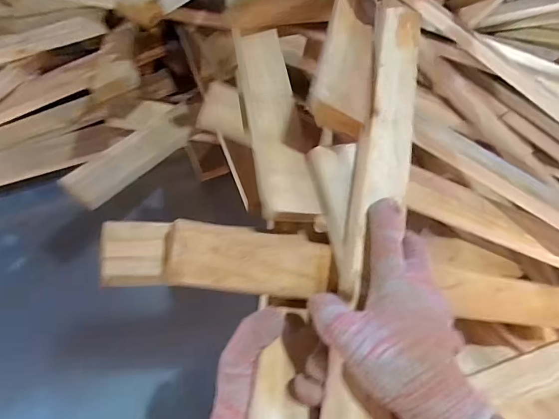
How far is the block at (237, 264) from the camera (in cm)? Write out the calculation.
Endpoints: (166, 250), (329, 270)
Actual span ~ 13.7 cm
Apparent span = sqrt((329 - 166)**2 + (270 - 250)**2) = 164 px
Focal length ~ 390 px
Depth = focal length * actual span / apparent span = 390 * 13.7 / 164 = 32.6 cm
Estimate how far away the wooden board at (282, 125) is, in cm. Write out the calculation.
Endpoints: (263, 31), (297, 218)
Actual span ~ 19.2 cm
Apparent span = sqrt((297 - 263)**2 + (218 - 31)**2) = 190 px
Depth = focal length * actual span / apparent span = 390 * 19.2 / 190 = 39.4 cm
